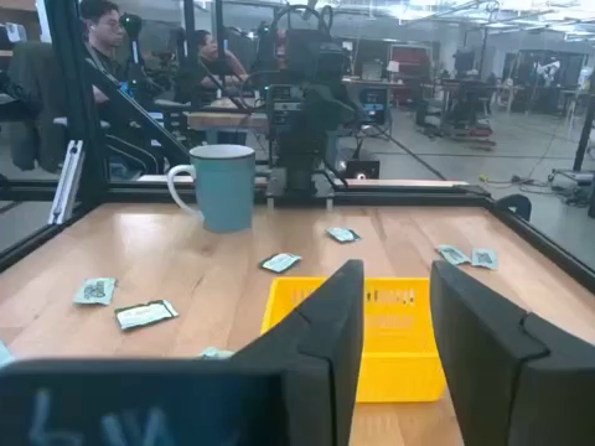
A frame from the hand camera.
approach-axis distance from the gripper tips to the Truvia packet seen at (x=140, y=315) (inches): 10
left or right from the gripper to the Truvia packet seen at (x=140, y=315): left
